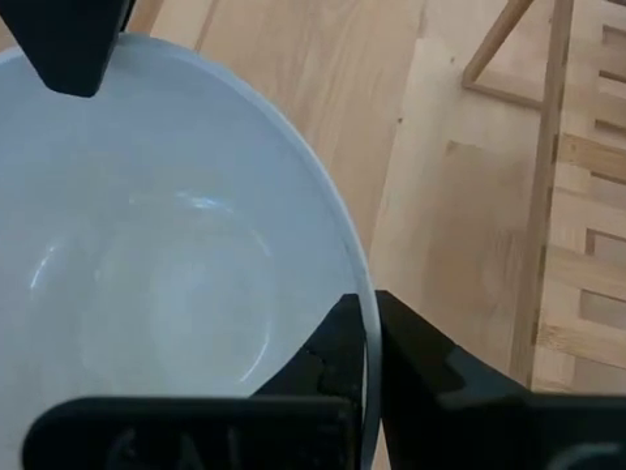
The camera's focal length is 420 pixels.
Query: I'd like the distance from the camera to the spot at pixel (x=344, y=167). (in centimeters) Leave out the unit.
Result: 35.8
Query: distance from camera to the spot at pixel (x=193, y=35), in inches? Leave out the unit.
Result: 15.0
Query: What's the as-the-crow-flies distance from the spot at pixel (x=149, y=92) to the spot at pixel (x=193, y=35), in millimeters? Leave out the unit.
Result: 312
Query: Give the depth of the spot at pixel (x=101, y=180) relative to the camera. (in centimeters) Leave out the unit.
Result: 13.4
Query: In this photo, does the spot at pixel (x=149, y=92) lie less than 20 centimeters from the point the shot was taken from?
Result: yes
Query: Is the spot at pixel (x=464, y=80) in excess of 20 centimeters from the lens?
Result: yes
